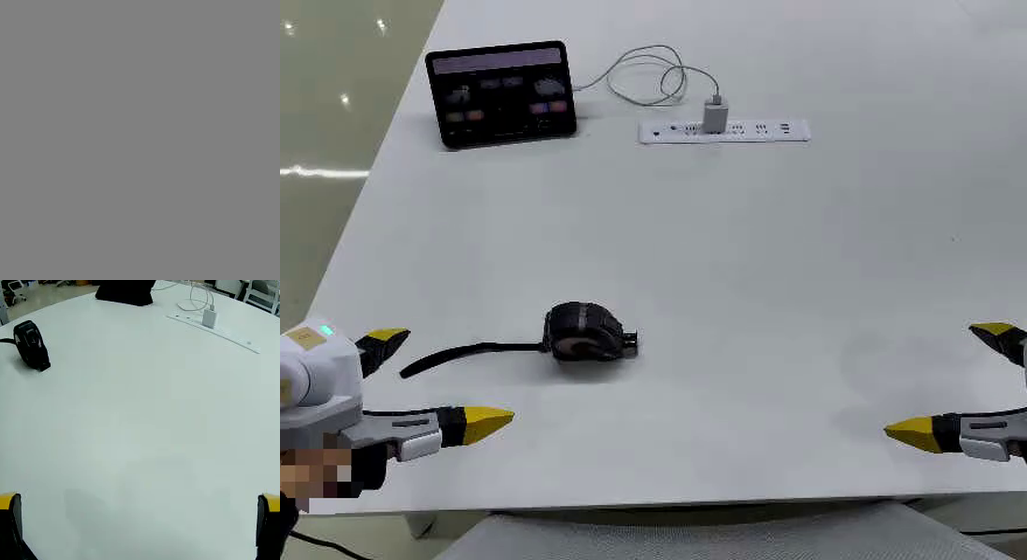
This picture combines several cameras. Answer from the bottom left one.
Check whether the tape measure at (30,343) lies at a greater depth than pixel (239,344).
Nope
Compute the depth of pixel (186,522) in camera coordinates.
About 19 centimeters from the camera.
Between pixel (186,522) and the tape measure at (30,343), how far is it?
The distance is about 37 centimeters.
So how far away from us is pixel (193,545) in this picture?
It's about 17 centimeters away.
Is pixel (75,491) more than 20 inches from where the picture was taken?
Nope
